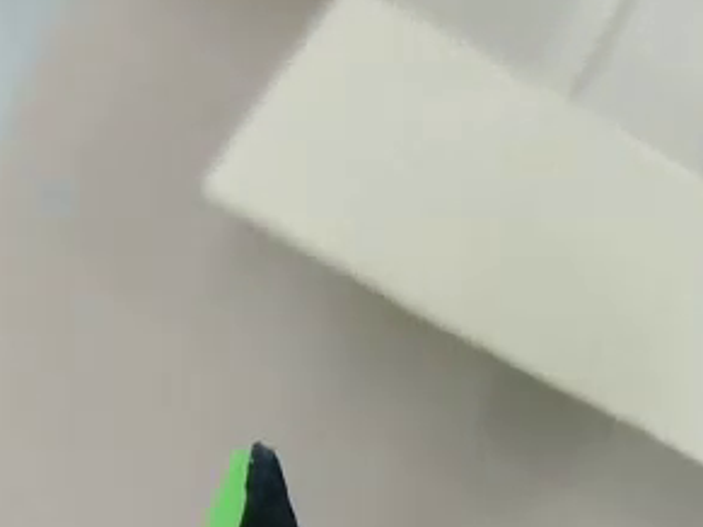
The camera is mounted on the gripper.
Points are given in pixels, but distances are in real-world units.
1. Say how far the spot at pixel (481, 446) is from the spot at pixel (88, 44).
about 35.2 cm
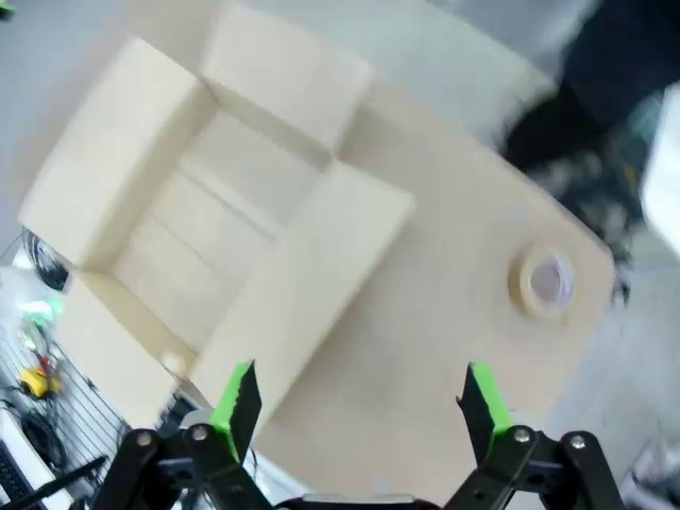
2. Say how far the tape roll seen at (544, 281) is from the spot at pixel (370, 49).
about 143.9 cm
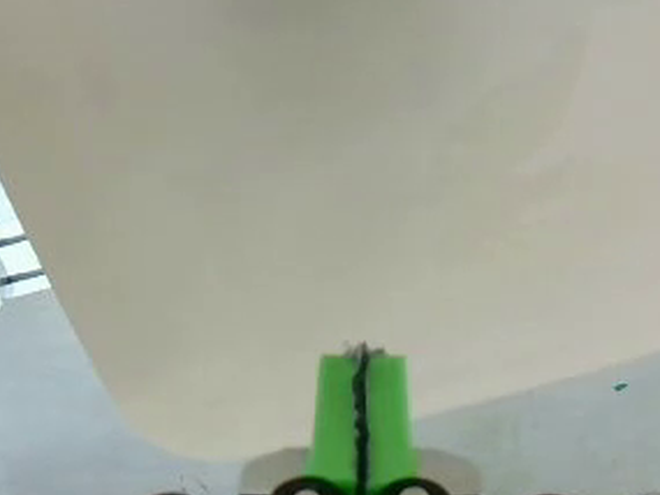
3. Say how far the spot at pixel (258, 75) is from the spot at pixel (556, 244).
about 17.2 cm
